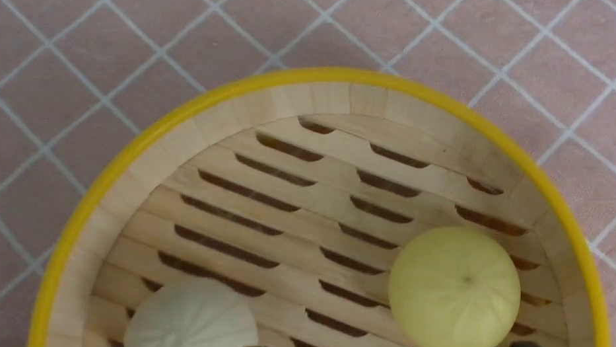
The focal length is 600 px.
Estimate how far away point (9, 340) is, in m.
0.29
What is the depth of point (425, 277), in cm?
24.0
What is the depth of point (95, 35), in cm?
34.7
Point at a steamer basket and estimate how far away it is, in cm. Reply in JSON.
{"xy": [269, 194], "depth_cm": 29.0}
